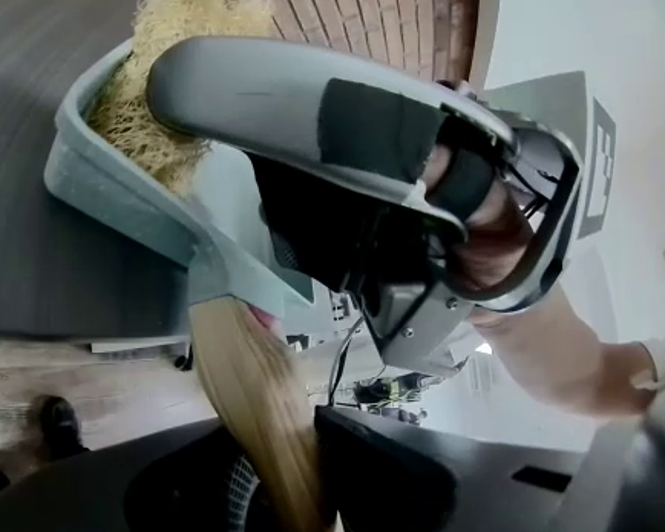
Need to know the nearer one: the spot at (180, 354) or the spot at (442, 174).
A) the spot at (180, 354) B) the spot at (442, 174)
B)
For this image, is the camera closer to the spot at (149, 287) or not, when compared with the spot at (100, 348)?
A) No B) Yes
B)
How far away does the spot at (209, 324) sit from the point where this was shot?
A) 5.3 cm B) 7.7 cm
A)
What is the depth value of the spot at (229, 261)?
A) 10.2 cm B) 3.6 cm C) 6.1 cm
C)
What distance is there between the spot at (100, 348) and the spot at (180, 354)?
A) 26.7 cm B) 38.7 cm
B)
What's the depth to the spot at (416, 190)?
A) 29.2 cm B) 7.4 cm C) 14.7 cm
B)
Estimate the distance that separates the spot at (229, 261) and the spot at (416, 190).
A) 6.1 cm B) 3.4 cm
A)
